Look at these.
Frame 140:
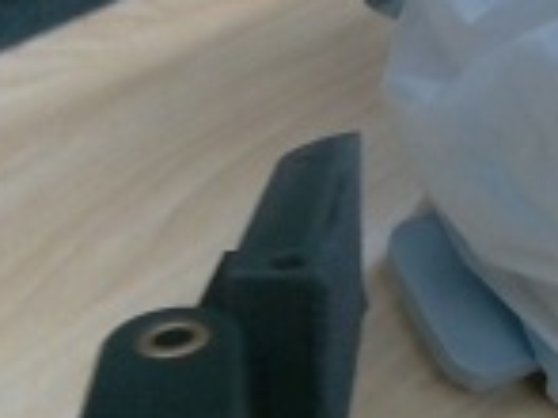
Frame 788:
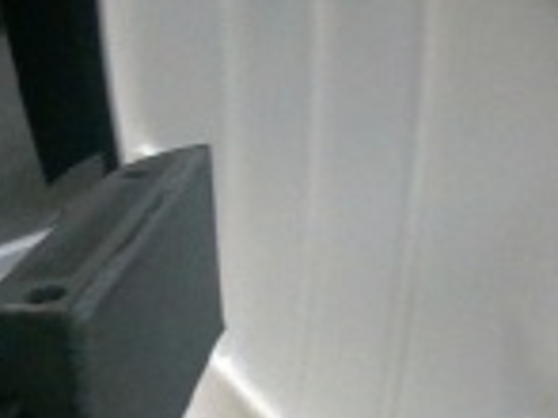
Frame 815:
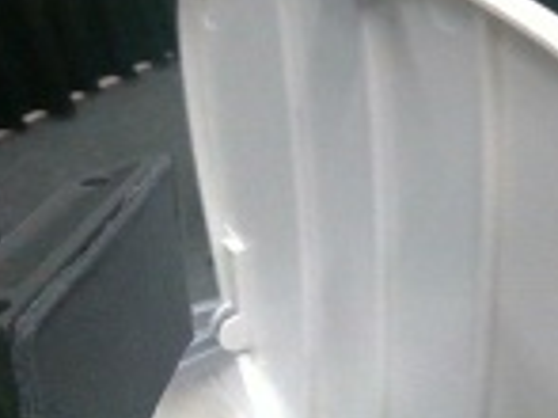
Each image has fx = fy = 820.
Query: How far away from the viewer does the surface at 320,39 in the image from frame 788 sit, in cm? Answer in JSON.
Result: {"result_cm": 17.2}
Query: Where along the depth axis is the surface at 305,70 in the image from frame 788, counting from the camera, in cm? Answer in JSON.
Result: {"result_cm": 18.0}
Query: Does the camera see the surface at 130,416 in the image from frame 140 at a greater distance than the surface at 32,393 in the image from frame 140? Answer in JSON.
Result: {"result": false}
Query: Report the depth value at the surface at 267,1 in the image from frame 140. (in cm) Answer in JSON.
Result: {"result_cm": 42.1}
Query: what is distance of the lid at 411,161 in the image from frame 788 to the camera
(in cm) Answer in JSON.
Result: {"result_cm": 16.3}
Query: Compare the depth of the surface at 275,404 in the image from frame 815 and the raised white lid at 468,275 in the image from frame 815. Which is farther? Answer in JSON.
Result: {"result": "surface at 275,404 in the image from frame 815"}
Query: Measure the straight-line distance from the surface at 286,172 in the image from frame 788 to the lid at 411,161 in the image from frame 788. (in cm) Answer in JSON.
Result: {"result_cm": 4.4}
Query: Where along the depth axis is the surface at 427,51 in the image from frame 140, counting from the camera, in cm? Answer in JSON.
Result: {"result_cm": 19.1}
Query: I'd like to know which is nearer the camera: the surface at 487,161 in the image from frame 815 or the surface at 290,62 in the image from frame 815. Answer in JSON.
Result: {"result": "surface at 487,161 in the image from frame 815"}
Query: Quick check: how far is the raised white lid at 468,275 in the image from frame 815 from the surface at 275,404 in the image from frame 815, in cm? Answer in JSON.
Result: {"result_cm": 11.6}
